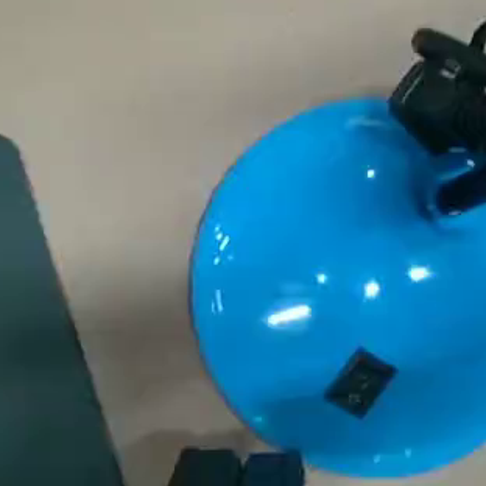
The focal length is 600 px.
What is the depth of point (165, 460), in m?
0.21
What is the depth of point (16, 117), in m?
0.21
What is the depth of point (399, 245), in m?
0.22
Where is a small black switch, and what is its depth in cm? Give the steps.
Pixel: (362, 383)
Edge pixels: (341, 409), (378, 358)
Size in the image = √((378 − 341)² + (409 − 358)²) = 63 px
Physical size ≈ 2.0 cm
Depth = focal length × physical size / size in the image = 600 × 2.0 / 63 = 19.0 cm
